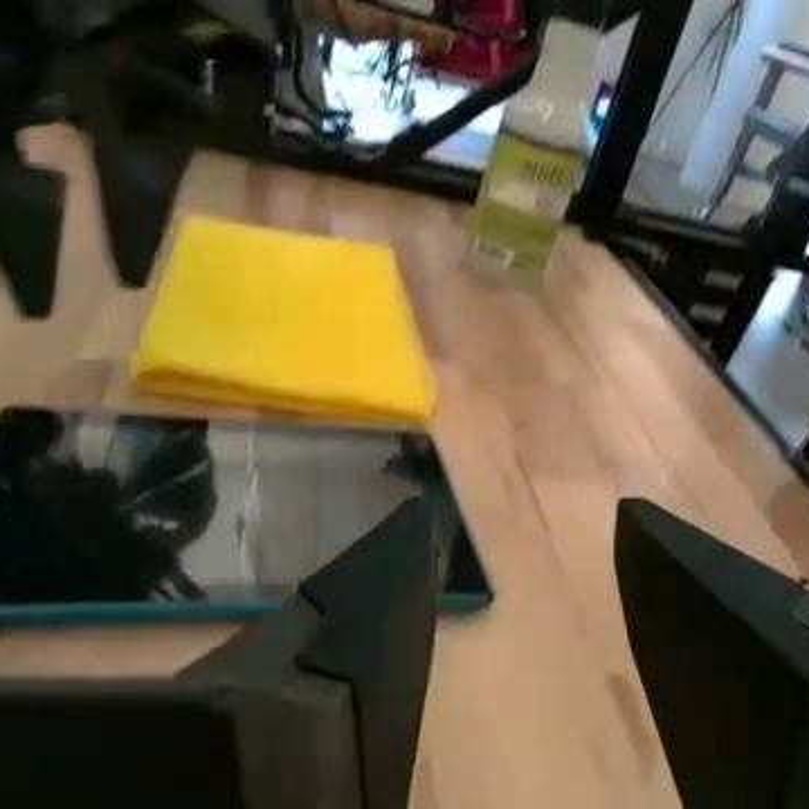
[request] If this image were displayed mirrored, would the tablet show up on the left or right half? Format: JSON
[reply] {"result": "right"}
[request] Which of right or left would make the claim 'the tablet isn't on the gripper's ___' the truth, judging by the camera view? Format: JSON
[reply] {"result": "right"}
